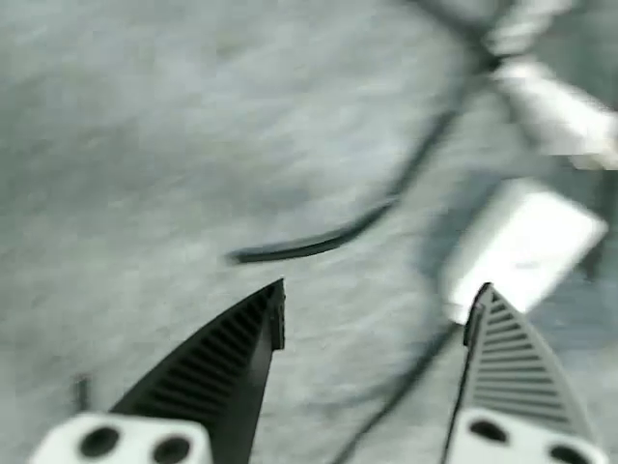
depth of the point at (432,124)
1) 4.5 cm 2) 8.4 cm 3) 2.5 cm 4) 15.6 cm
4)
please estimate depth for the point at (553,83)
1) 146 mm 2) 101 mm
1)
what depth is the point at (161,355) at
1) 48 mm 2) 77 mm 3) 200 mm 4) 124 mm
3)
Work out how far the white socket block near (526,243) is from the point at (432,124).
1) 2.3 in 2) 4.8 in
1)
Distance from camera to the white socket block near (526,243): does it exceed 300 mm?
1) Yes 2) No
2)
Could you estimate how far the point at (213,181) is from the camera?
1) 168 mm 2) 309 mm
1)
